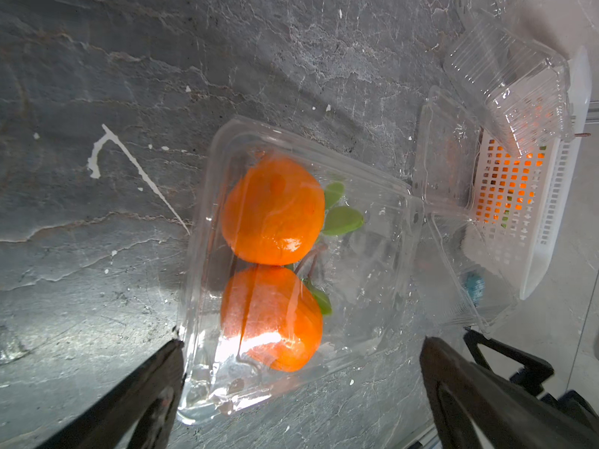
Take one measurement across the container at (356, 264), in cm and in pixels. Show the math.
Real span ~ 21.6 cm
Edge pixels: (270, 396), (324, 147)
Span in the image = sqrt((324 - 270)**2 + (396 - 147)**2) = 255 px
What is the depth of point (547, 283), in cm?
58.4
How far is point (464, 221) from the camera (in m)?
0.462
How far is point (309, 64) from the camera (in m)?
0.193
